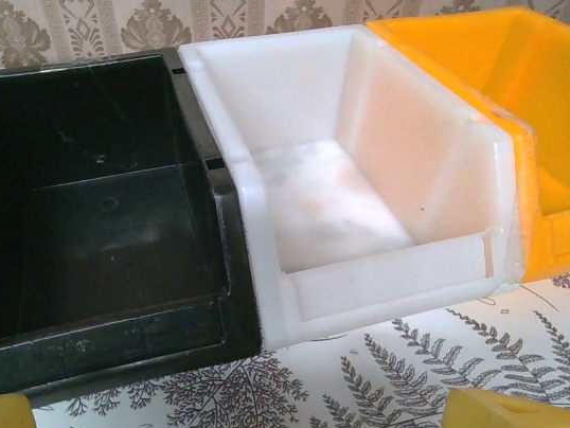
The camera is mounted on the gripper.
- Distance check: which is farther from the gripper's fingertips, the black bin at (84, 234) or the orange-yellow bin at (496, 64)?
- the orange-yellow bin
- one word, left or right: which side of the white bin at (348, 202) is the orange-yellow bin at (496, 64) on in the picture?
- right
- To land on the orange-yellow bin at (496, 64), should the white bin at (348, 202) move up or down on screen?
- up
